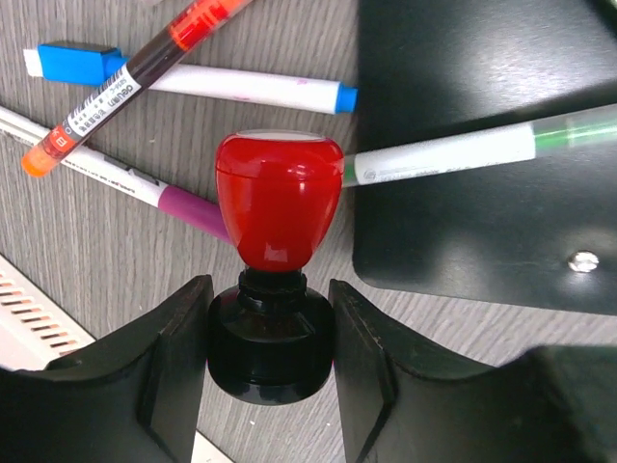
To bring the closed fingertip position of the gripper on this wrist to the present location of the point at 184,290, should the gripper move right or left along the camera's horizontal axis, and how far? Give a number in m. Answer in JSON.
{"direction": "left", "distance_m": 0.022}

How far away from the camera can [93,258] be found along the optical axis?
7.68 inches

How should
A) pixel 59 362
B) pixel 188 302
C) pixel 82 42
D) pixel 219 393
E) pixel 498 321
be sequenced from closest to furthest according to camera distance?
pixel 59 362 → pixel 188 302 → pixel 82 42 → pixel 498 321 → pixel 219 393

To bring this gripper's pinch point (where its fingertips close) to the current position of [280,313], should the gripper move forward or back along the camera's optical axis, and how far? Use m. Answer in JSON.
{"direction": "back", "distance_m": 0.026}

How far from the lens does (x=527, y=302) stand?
0.151 m

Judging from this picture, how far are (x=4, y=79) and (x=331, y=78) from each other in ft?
0.424

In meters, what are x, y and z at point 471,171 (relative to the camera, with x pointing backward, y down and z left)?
(-0.133, -0.019, -0.050)

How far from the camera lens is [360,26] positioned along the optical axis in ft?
0.401

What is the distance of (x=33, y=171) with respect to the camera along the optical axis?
0.470 feet

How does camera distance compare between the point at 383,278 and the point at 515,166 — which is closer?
the point at 515,166

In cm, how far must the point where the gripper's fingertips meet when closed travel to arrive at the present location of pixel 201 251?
4.6

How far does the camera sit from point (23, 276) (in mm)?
211

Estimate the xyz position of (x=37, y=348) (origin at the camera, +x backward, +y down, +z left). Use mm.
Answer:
(-200, 60, 139)

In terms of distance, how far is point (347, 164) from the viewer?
13.9 centimetres

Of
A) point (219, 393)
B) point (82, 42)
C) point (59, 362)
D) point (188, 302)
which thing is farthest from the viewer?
point (219, 393)

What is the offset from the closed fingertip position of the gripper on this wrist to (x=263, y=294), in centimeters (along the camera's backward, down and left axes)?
(2.8, 0.0, -0.2)

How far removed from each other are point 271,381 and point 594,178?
4.37 inches

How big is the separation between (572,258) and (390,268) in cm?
5.7

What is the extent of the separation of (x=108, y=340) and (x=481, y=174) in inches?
4.51

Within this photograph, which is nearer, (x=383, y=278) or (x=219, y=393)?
(x=383, y=278)

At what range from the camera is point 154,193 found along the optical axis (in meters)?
0.159

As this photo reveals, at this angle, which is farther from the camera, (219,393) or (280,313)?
(219,393)

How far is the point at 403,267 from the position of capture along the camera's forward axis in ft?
0.509

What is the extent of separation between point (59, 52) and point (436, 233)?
0.461ft

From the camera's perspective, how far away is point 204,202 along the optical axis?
161mm

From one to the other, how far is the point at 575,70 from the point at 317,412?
18.7 cm

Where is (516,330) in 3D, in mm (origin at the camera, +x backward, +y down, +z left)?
(-171, 39, -82)
